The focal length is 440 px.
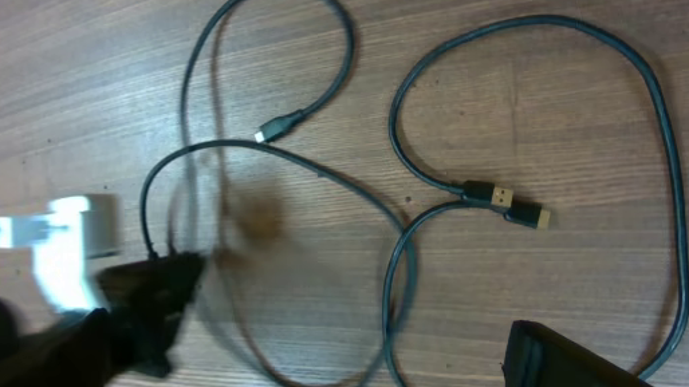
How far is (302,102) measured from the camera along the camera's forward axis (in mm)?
347

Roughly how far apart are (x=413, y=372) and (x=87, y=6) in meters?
0.444

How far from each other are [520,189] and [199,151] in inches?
10.33

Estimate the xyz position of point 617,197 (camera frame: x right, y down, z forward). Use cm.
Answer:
(17.6, 0.2, 29.3)

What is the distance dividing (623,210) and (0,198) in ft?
1.929

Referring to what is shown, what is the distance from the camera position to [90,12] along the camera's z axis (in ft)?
1.305

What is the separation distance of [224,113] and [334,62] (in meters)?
0.106

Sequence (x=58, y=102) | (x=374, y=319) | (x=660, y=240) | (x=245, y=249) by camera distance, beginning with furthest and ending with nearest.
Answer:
(x=58, y=102)
(x=245, y=249)
(x=374, y=319)
(x=660, y=240)

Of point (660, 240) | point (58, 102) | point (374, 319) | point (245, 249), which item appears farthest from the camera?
point (58, 102)

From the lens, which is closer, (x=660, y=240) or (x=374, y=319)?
(x=660, y=240)

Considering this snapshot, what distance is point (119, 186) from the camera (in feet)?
1.334

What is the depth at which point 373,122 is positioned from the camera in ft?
1.091

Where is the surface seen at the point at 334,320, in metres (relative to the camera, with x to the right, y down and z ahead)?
(-0.009, 0.104, 0.357)

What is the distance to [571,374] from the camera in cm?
7.9

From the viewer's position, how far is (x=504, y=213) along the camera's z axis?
0.308 metres

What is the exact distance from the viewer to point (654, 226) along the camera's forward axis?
0.949 ft

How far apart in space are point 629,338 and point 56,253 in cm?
37.4

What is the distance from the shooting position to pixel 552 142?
0.300 m

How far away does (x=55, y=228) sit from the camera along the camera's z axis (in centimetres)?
25.9

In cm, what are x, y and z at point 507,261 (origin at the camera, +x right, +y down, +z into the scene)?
(11.4, 4.8, 31.6)

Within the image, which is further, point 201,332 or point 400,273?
point 201,332

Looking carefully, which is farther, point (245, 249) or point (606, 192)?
point (245, 249)

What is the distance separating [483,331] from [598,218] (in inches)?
4.34
